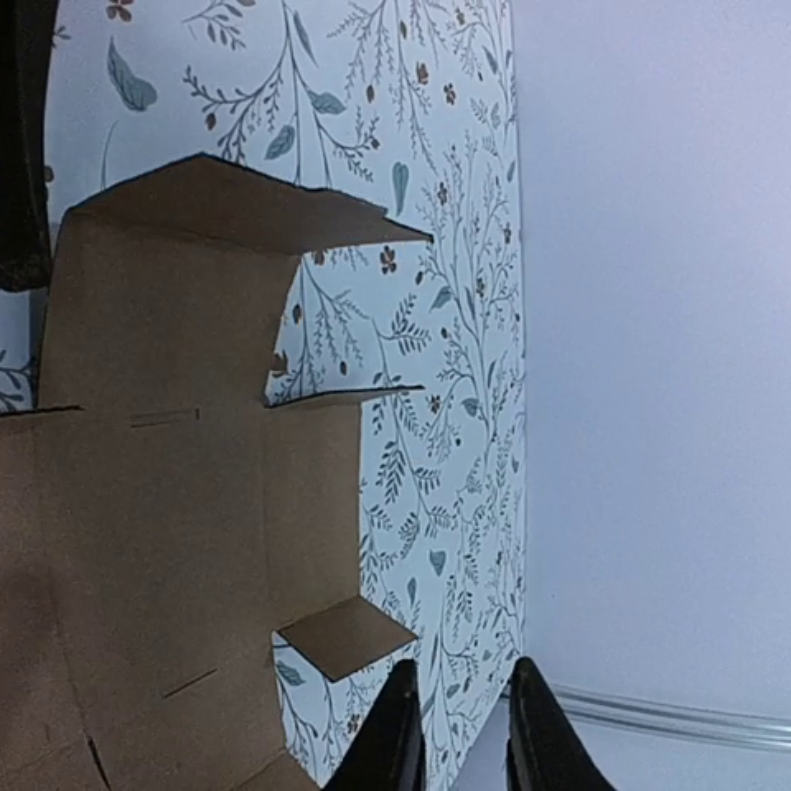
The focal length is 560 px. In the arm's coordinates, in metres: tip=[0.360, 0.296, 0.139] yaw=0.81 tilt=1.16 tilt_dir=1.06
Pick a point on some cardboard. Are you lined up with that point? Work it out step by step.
Cardboard: pixel (131, 531)
Spot straight below the gripper: (82, 532)
Error right in the picture: about 0.019 m
Error up in the picture: about -0.007 m
Picture right, in the arm's axes = (cos(yaw), sin(yaw)) = (cos(0.81), sin(0.81)) = (0.689, 0.724)
Picture up, in the arm's axes = (-sin(yaw), cos(yaw)) = (-0.724, 0.689)
Move = error right * picture right + error up * picture up = 0.019 * (0.689, 0.724) + (-0.007) * (-0.724, 0.689) = (0.018, 0.009) m
Target = tip + move = (0.360, 0.296) + (0.018, 0.009) = (0.378, 0.305) m
Length of the move = sqrt(0.018^2 + 0.009^2) = 0.02012 m
Lined up (within 0.02 m)? 0.02012 >= 0.02, so no
